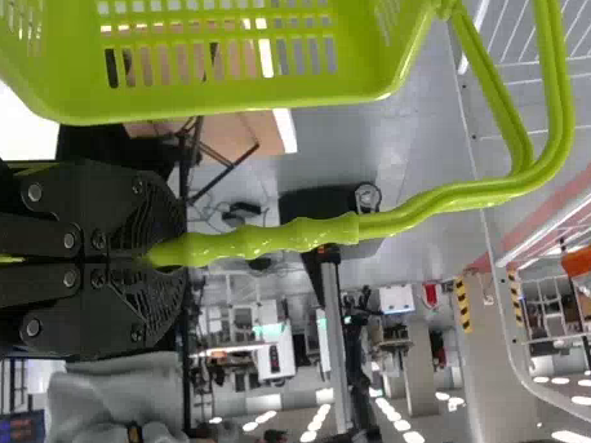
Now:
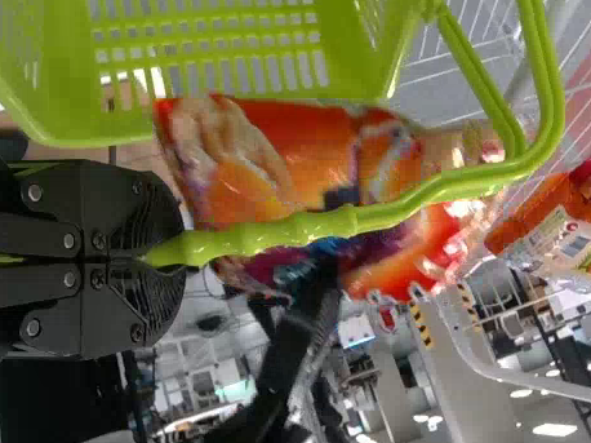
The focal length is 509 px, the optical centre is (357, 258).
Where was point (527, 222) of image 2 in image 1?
out of view
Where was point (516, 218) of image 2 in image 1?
out of view
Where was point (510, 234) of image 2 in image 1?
out of view
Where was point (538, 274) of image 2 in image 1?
out of view
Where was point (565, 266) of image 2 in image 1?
out of view
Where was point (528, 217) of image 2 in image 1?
out of view
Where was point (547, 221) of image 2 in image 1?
out of view
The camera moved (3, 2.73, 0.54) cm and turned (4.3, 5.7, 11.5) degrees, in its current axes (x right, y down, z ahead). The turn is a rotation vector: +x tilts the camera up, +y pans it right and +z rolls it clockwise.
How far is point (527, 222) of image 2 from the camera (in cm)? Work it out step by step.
In image 1: out of view, so can't triangulate
Estimated depth ≈ 55.5 cm
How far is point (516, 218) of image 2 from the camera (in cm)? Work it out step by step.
In image 1: out of view, so can't triangulate
Estimated depth ≈ 57.4 cm
